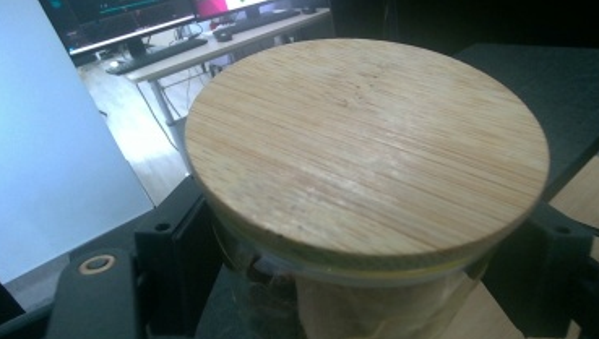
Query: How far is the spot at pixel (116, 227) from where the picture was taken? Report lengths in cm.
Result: 173.3 cm
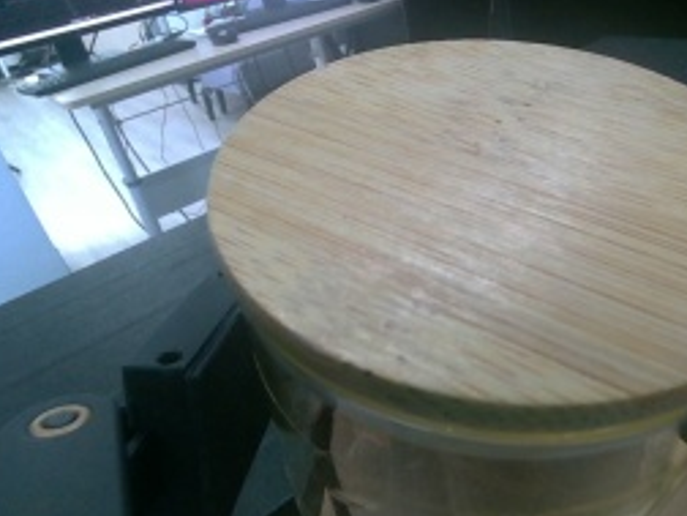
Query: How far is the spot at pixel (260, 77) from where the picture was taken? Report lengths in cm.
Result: 306.8 cm
